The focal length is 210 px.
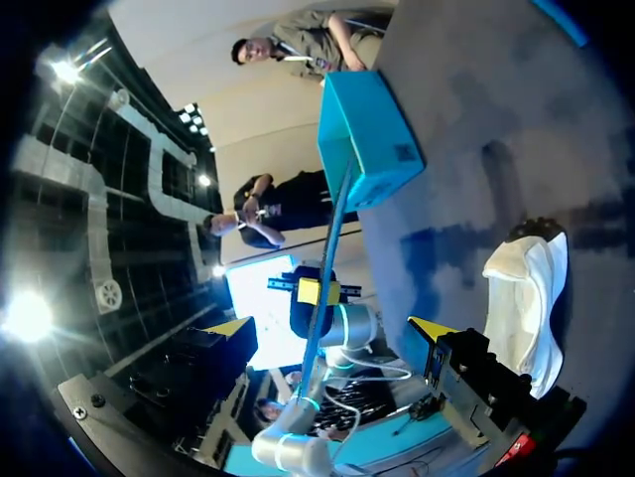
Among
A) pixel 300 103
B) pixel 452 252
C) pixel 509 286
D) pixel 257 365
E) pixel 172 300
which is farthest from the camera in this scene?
pixel 172 300

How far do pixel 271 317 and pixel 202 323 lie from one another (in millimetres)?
4015

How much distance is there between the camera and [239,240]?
1.928m

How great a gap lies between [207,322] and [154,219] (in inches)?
116.68

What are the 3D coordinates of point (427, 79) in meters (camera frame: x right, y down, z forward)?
(0.178, -0.308, 0.268)

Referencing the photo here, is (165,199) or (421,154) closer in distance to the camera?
(421,154)

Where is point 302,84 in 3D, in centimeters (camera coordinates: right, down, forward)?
(-31.1, -166.7, 170.9)

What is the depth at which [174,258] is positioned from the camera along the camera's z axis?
12.599 feet

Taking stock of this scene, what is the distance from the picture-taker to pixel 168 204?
375.3 centimetres

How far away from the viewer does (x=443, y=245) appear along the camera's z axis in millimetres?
403

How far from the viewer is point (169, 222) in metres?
3.786

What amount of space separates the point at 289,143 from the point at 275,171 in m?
0.398

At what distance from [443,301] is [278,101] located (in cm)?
235.8

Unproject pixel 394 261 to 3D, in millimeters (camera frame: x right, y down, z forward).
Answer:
(213, 59, 690)

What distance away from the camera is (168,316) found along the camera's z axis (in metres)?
3.256

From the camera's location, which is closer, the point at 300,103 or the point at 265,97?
the point at 265,97

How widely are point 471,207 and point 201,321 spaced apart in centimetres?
578.9

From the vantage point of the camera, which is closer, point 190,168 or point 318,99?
point 318,99

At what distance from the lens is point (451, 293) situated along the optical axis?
39.7 centimetres

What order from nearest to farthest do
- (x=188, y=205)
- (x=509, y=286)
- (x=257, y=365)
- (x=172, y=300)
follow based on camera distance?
(x=509, y=286)
(x=257, y=365)
(x=172, y=300)
(x=188, y=205)

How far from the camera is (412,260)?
1.835 feet

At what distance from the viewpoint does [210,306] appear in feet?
15.879

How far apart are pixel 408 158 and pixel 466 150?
13.9 cm
